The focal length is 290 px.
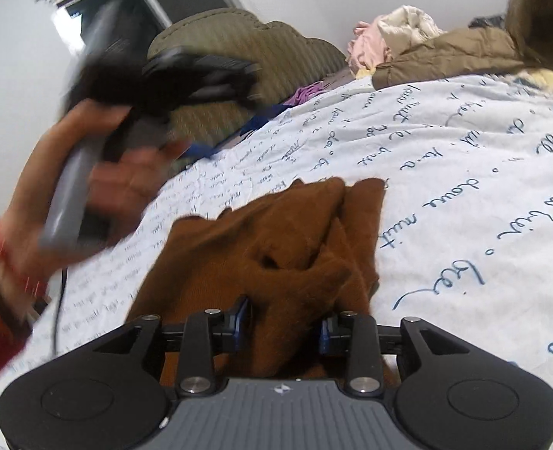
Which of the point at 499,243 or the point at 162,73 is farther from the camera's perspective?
the point at 162,73

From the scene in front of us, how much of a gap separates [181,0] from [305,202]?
1.946 m

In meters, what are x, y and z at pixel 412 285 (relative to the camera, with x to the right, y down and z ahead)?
(0.077, 0.034, 0.147)

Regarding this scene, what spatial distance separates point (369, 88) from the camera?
53.1cm

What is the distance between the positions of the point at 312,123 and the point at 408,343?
0.520 m

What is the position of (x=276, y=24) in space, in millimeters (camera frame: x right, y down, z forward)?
(-8, -1408, 1671)

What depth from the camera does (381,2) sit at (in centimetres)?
150.9

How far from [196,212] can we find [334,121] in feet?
0.963

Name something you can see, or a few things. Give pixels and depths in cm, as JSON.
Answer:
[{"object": "small rust-brown garment", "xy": [269, 245], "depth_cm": 16.6}]

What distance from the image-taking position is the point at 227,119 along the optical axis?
5.065 ft

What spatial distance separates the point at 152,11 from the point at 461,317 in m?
1.960

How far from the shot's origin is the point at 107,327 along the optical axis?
31.8 centimetres

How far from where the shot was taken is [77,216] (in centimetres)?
14.1

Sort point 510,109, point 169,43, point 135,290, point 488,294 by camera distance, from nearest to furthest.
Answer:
point 488,294
point 510,109
point 135,290
point 169,43

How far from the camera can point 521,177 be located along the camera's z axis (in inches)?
5.79

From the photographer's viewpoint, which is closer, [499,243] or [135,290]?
[499,243]

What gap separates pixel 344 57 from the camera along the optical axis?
2.068 metres

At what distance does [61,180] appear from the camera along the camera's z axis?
5.45 inches
